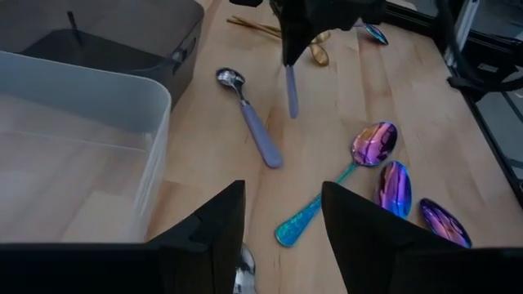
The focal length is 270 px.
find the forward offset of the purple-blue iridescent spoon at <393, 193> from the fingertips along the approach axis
14.0 cm

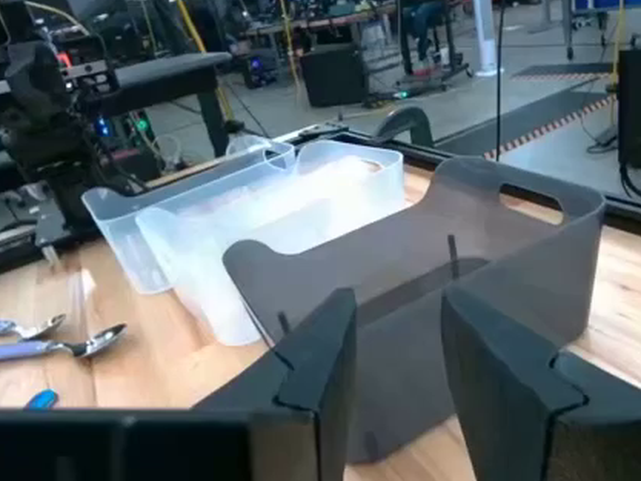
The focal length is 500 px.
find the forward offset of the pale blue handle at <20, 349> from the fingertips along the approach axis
23.8 cm

